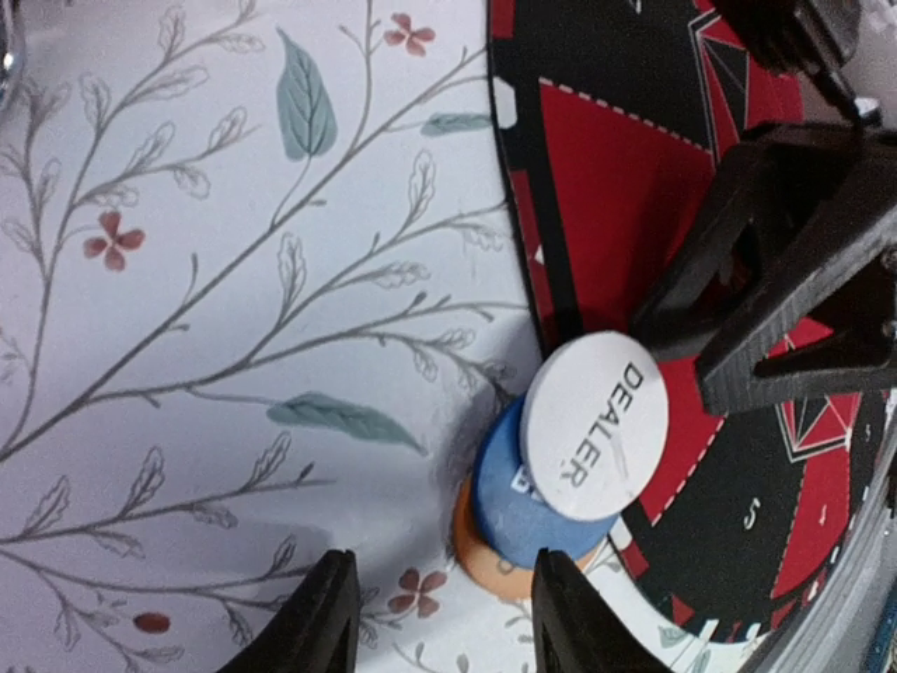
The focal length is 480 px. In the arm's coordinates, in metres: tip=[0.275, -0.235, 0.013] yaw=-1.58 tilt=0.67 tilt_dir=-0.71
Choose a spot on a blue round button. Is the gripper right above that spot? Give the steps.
Blue round button: at (522, 502)
Spot straight below the gripper: (423, 552)
Offset right in the image ≈ 0.022 m
Offset up in the image ≈ 0.012 m
Image right, in the arm's axes = (cos(yaw), sin(yaw)) = (cos(-1.58), sin(-1.58)) = (-0.009, -1.000)
Image up, in the arm's axes = (-sin(yaw), cos(yaw)) = (1.000, -0.009)
Move = offset right × image right + offset up × image up = 0.022 × (-0.009, -1.000) + 0.012 × (1.000, -0.009) = (0.012, -0.022) m
Goal = tip + move = (0.275, -0.235) + (0.012, -0.022) = (0.287, -0.257) m
Distance to move = √(0.012² + (-0.022)²) = 0.025 m
Lined up (within 0.02 m)? 0.025 ≥ 0.02, so no
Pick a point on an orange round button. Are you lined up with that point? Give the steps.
Orange round button: at (477, 544)
Spot straight below the gripper: (423, 552)
Offset right in the image ≈ 0.013 m
Offset up in the image ≈ 0.001 m
Image right, in the arm's axes = (cos(yaw), sin(yaw)) = (cos(-1.58), sin(-1.58)) = (-0.009, -1.000)
Image up, in the arm's axes = (-sin(yaw), cos(yaw)) = (1.000, -0.009)
Move = offset right × image right + offset up × image up = 0.013 × (-0.009, -1.000) + 0.001 × (1.000, -0.009) = (0.001, -0.013) m
Goal = tip + move = (0.275, -0.235) + (0.001, -0.013) = (0.276, -0.248) m
Distance to move = √(0.001² + (-0.013)²) = 0.013 m
Lined up (within 0.02 m)? 0.013 < 0.02, so yes
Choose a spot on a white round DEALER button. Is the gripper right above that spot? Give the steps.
White round DEALER button: at (597, 425)
Spot straight below the gripper: (423, 552)
Offset right in the image ≈ 0.040 m
Offset up in the image ≈ 0.029 m
Image right, in the arm's axes = (cos(yaw), sin(yaw)) = (cos(-1.58), sin(-1.58)) = (-0.009, -1.000)
Image up, in the arm's axes = (-sin(yaw), cos(yaw)) = (1.000, -0.009)
Move = offset right × image right + offset up × image up = 0.040 × (-0.009, -1.000) + 0.029 × (1.000, -0.009) = (0.029, -0.040) m
Goal = tip + move = (0.275, -0.235) + (0.029, -0.040) = (0.304, -0.275) m
Distance to move = √(0.029² + (-0.040)²) = 0.049 m
Lined up (within 0.02 m)? 0.049 ≥ 0.02, so no
